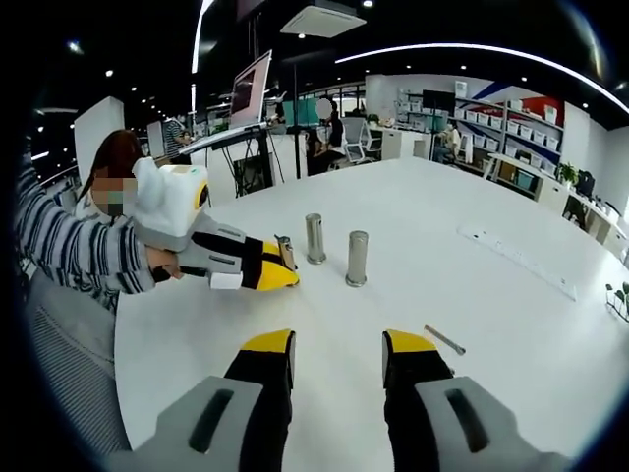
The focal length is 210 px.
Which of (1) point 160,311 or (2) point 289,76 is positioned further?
(2) point 289,76

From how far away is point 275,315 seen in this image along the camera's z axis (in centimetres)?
20.5

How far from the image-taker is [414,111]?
4.374m

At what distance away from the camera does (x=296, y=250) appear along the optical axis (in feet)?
0.989

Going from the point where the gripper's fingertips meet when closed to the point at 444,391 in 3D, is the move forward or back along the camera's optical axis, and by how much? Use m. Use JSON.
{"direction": "back", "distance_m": 0.079}

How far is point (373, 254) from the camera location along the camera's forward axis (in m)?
0.290

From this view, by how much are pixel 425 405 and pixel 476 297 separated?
22.8 centimetres

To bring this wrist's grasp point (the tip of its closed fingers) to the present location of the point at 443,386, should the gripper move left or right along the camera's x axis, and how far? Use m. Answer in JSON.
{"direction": "right", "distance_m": 0.035}

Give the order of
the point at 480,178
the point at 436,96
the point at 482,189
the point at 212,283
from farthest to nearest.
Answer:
the point at 436,96 → the point at 480,178 → the point at 482,189 → the point at 212,283

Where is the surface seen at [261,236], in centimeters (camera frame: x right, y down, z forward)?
(-10.9, -0.7, 33.6)

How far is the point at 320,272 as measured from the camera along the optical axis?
261mm

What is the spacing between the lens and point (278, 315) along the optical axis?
0.206m

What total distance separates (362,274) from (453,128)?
443.3cm

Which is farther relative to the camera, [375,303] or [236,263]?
[375,303]

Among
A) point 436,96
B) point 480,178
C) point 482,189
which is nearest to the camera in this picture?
point 482,189

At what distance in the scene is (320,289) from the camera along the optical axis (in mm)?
237

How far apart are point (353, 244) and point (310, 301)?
7.8 centimetres

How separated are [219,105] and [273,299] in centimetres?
520.3

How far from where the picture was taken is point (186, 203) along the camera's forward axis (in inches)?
5.42

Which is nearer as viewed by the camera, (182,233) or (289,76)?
(182,233)

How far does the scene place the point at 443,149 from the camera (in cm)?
336.0

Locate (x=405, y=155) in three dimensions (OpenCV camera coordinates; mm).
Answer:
(1288, -1397, 3069)

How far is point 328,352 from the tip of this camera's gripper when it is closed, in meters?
0.059

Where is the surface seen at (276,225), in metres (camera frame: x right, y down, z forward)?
(-0.091, -0.027, 0.366)

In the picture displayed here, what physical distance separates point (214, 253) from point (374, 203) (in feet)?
1.140

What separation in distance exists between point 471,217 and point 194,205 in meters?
0.496

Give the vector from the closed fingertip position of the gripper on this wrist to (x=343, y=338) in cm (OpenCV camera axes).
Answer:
(1.1, 3.1, 5.6)
